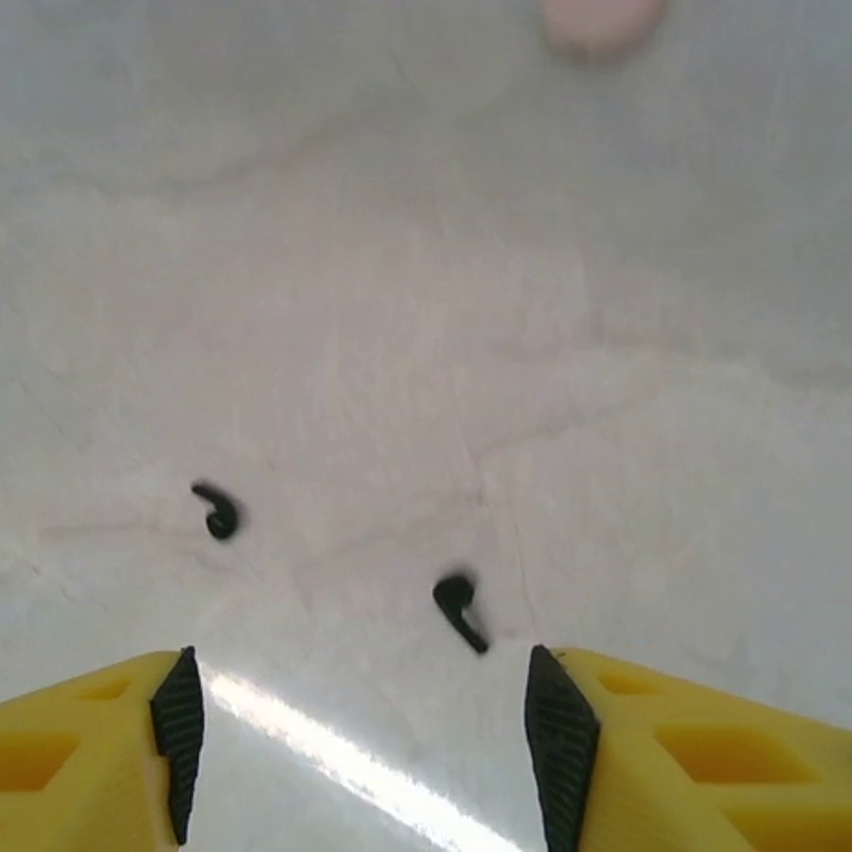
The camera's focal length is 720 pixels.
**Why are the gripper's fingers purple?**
They aren't purple; the gripper's fingers are yellow with black ridged tips.

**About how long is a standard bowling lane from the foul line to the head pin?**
It is about 60 feet, or roughly 18 metres, long.

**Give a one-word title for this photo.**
Pair

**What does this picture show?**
Two small black objects that look like earbuds lie on a pale, marble-like surface in front of a gripper, with part of a blurry pinkish object at the top edge.

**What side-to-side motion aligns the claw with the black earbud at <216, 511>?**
Approximately 6.5 centimeters to the left.

